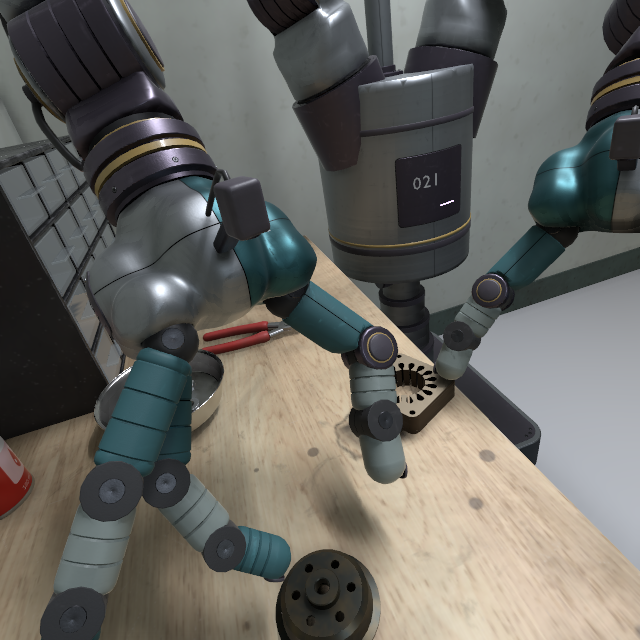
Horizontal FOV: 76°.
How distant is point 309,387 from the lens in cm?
50.5

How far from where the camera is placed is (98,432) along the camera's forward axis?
49.5 centimetres

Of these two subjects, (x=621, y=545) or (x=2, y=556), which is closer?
(x=2, y=556)

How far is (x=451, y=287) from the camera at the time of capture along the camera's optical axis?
1.97m

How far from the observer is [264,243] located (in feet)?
0.89

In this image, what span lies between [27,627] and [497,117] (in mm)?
1936

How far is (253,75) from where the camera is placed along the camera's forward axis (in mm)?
1322

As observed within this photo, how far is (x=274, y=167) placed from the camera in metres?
1.47

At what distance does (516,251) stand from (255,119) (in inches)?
48.37

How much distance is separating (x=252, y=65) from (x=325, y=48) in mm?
716

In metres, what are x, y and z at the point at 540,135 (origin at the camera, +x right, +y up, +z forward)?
(0.936, 0.783, 1.745)

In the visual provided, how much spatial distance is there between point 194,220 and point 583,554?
0.35 m

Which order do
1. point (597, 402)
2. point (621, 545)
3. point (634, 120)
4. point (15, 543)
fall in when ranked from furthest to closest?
point (597, 402)
point (621, 545)
point (15, 543)
point (634, 120)

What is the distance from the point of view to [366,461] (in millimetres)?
310

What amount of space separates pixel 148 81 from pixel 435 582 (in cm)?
40.0

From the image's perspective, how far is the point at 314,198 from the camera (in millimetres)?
1567

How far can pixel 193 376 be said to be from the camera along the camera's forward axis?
0.54 m

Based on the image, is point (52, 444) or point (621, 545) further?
point (621, 545)

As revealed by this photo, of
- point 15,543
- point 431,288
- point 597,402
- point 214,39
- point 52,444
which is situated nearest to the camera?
point 15,543

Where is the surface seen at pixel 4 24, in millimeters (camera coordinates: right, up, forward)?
(-227, 212, 295)

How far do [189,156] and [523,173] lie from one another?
1902 millimetres

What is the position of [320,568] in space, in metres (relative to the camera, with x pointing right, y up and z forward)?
(0.000, -0.181, 0.299)

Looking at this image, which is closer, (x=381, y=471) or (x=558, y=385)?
(x=381, y=471)
